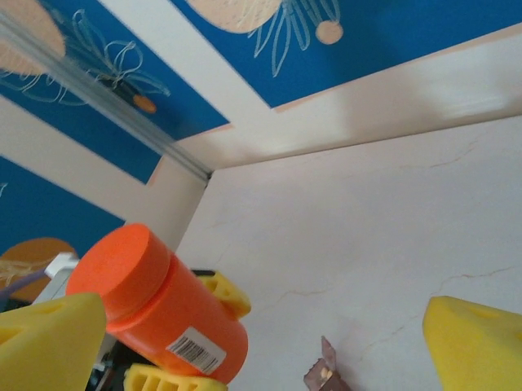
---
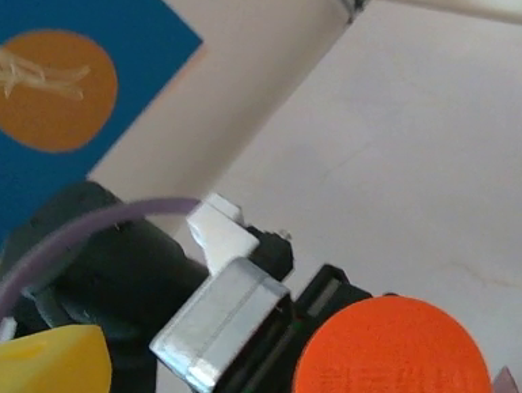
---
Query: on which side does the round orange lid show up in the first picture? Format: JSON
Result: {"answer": "left"}
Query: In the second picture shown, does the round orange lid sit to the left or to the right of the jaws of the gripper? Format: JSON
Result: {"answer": "right"}
